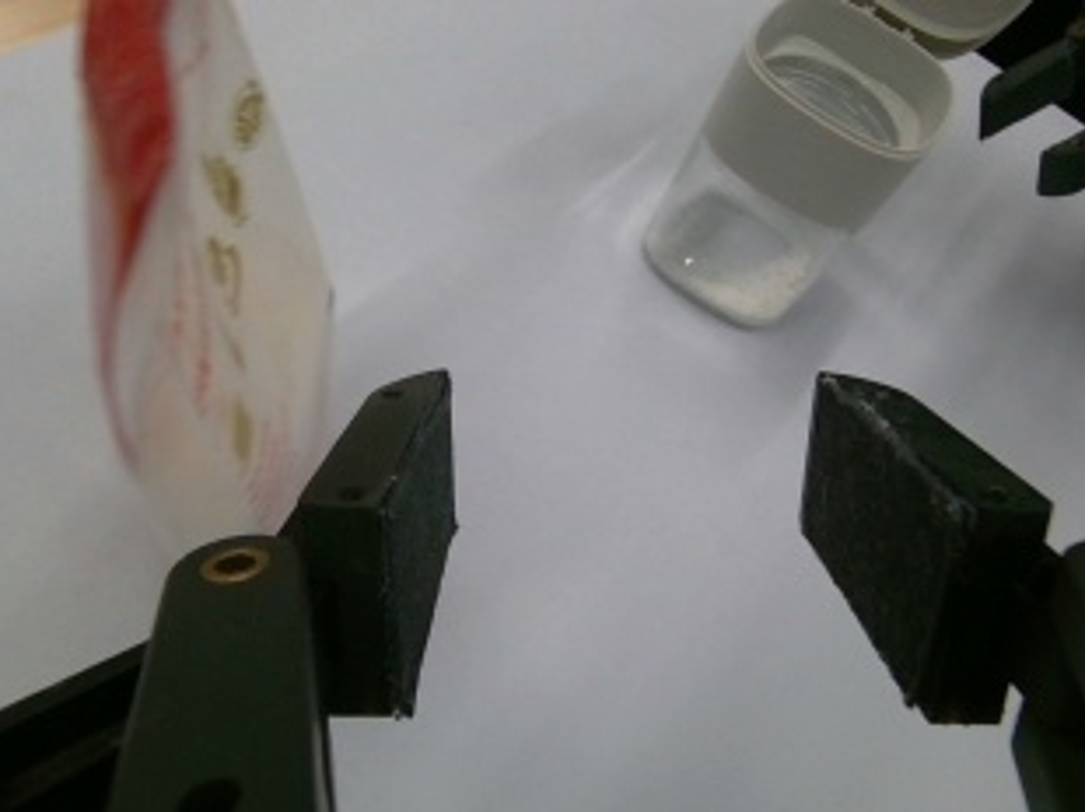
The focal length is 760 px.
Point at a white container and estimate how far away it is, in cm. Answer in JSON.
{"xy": [827, 82], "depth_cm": 29.5}
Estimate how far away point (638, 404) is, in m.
0.299
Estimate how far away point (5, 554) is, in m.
0.218
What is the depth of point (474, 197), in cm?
32.8
